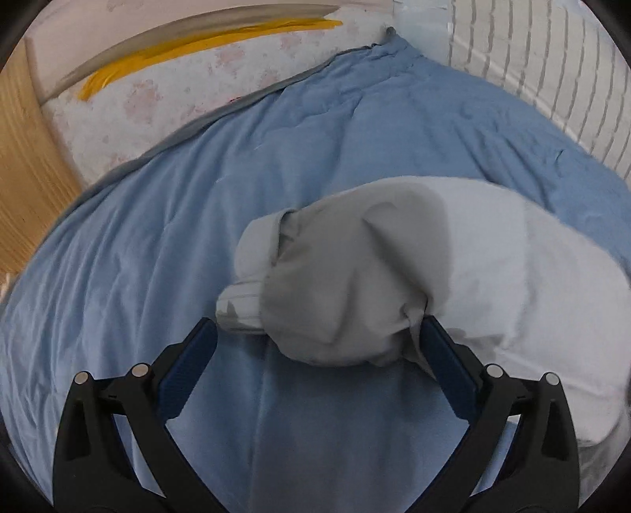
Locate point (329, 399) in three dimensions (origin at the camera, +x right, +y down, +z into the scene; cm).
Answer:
(1.1, 8.9, 12.9)

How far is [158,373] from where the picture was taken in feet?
0.204

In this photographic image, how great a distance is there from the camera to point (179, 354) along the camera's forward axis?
0.247 ft

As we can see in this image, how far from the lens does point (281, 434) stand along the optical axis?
117 millimetres

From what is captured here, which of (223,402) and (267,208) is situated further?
(267,208)

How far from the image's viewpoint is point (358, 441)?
0.112m

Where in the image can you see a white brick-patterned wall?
(552, 59)

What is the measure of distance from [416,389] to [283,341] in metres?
0.090

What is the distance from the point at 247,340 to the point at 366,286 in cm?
9.3

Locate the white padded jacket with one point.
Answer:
[512, 284]

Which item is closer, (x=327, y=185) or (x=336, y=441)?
(x=336, y=441)

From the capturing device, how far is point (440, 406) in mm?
114

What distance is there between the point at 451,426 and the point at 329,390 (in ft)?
0.281

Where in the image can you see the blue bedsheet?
(177, 236)

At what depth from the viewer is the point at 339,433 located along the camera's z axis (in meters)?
0.117

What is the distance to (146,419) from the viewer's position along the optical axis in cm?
3.9

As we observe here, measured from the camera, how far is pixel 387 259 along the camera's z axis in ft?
0.356

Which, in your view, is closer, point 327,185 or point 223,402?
point 223,402

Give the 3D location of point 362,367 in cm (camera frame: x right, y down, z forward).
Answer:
(3.2, 7.1, 13.9)

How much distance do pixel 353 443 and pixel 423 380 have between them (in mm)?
59

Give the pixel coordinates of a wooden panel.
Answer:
[28,177]
